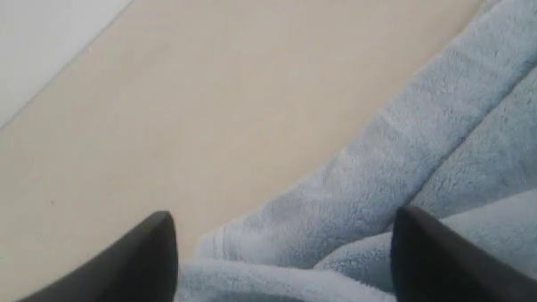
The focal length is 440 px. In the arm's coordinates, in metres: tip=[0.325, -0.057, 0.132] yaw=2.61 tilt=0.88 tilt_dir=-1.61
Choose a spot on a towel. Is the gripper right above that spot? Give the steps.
Towel: at (490, 161)
Where the gripper would land: (425, 293)
Offset right in the image ≈ 0.045 m
Offset up in the image ≈ 0.064 m
Image right, in the arm's axes = (cos(yaw), sin(yaw)) = (cos(2.61), sin(2.61)) = (-0.862, 0.507)
Image up, in the arm's axes = (-sin(yaw), cos(yaw)) = (-0.507, -0.862)
Move = offset right · image right + offset up · image up = 0.045 · (-0.862, 0.507) + 0.064 · (-0.507, -0.862) = (-0.071, -0.032) m
Target = tip + move = (0.325, -0.057) + (-0.071, -0.032) = (0.254, -0.089) m
Length of the move = √((-0.071)² + (-0.032)²) = 0.078 m
Lined up (within 0.02 m)? 0.078 ≥ 0.02, so no
